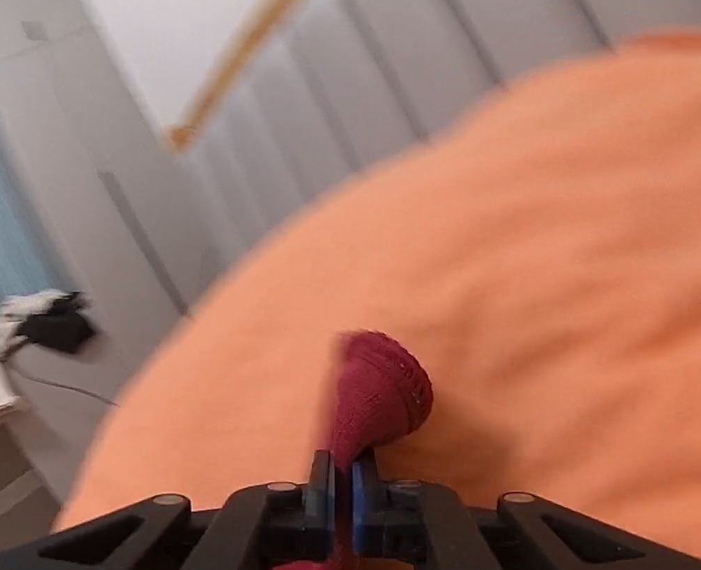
<question>how far is it the surface at (689, 0) to the surface at (627, 160)
Measure in inches.</question>
<answer>14 in.</answer>
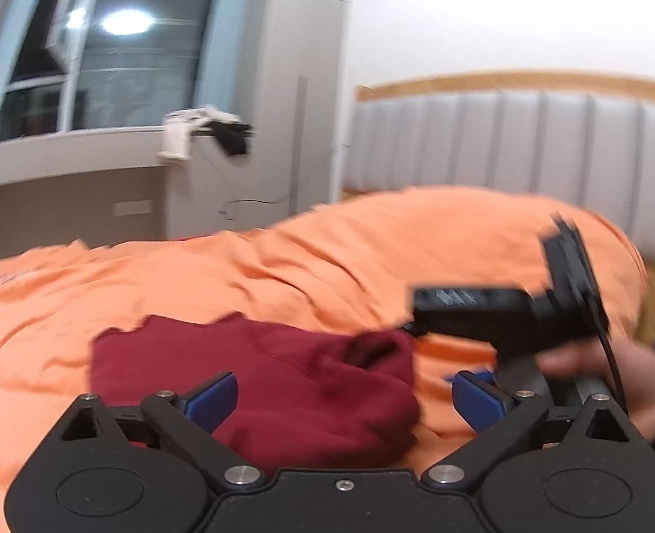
<question>how far is it the surface at (295, 230) to the surface at (631, 269)
Measure in inches.</question>
<answer>27 in.</answer>
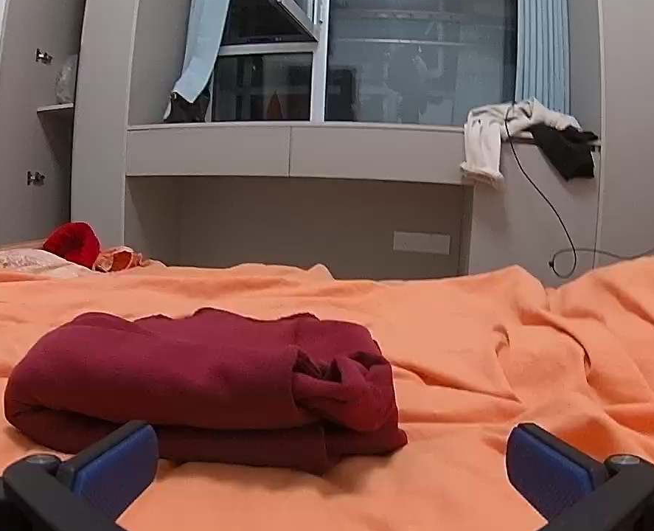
<question>how far is it the surface at (156, 237) to the surface at (50, 18)
Measure in inches.</question>
<answer>48 in.</answer>
